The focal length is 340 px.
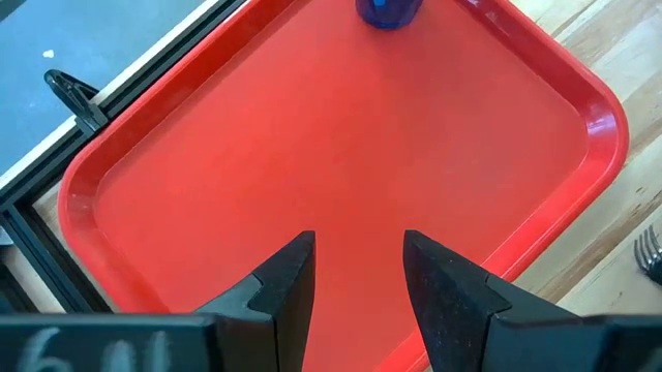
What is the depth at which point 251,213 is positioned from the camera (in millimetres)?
322

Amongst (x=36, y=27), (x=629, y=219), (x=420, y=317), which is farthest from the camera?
(x=36, y=27)

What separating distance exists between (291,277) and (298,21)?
13.11 inches

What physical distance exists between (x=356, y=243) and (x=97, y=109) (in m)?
0.28

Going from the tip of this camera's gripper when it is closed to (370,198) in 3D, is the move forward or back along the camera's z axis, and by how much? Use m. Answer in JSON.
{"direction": "forward", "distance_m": 0.209}

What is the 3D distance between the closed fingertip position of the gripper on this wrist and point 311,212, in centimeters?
21.2

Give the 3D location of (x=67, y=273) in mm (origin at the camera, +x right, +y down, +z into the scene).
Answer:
(-249, 79, 311)

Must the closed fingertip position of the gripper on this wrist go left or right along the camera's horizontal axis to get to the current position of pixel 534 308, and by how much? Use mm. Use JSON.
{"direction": "right", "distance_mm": 26}

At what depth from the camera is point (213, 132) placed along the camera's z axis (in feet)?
1.09

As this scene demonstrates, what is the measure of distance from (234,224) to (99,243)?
0.13 m

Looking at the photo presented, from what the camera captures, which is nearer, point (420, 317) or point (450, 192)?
point (420, 317)

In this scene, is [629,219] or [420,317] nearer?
[420,317]

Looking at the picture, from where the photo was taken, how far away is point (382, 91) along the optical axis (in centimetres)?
33.0

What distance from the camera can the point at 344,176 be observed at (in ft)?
1.06

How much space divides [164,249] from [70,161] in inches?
5.20

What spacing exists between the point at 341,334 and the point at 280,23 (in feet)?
1.02

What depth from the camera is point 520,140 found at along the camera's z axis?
318 millimetres

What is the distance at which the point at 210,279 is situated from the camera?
0.32m

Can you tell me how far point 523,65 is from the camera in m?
0.33

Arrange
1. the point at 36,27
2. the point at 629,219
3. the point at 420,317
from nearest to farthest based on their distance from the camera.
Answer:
the point at 420,317 → the point at 629,219 → the point at 36,27

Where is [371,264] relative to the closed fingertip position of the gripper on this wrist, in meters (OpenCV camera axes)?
(0.026, 0.051, 0.202)

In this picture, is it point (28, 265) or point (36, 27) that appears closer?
point (28, 265)

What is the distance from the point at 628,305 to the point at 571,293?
50mm

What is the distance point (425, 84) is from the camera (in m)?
0.33

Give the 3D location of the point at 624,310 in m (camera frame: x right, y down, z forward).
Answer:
(0.260, 0.109, 0.297)

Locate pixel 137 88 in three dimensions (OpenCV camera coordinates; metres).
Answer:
(-0.193, -0.099, 0.327)

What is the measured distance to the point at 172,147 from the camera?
1.095ft
